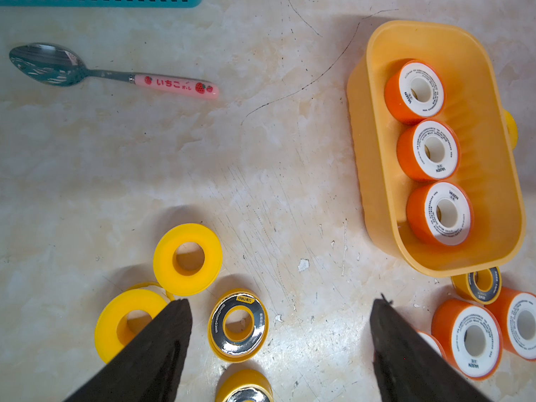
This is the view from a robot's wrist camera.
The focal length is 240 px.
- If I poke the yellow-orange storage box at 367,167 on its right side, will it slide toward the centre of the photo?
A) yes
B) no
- A
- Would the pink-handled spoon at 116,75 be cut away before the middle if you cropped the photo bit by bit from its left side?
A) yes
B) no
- A
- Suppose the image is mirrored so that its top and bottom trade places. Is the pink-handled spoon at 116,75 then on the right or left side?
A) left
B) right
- A
